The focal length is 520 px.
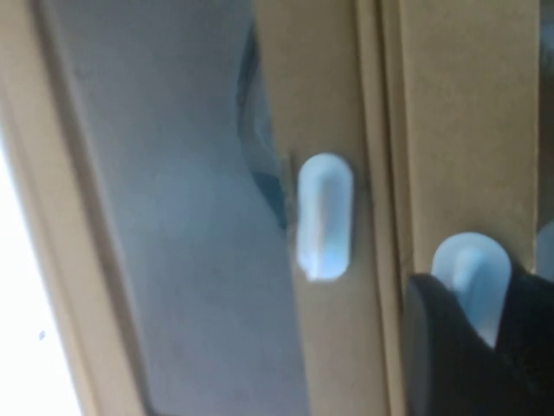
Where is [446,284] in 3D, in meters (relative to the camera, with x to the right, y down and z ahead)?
(0.038, 0.015, 0.115)

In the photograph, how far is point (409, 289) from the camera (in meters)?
0.12

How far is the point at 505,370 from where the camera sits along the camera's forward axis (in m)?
0.08

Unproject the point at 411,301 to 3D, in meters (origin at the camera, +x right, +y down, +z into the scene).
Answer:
(0.031, 0.019, 0.116)

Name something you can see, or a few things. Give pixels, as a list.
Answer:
- small white handle (472, 268)

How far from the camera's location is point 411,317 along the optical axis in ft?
0.38

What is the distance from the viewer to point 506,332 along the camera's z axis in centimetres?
10.9

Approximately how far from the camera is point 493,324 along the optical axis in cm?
11.3

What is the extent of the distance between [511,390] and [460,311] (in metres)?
0.03

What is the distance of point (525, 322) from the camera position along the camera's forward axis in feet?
0.34

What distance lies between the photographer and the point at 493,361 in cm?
7.9

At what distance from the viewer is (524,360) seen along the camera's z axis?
0.336ft

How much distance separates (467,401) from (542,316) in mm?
38
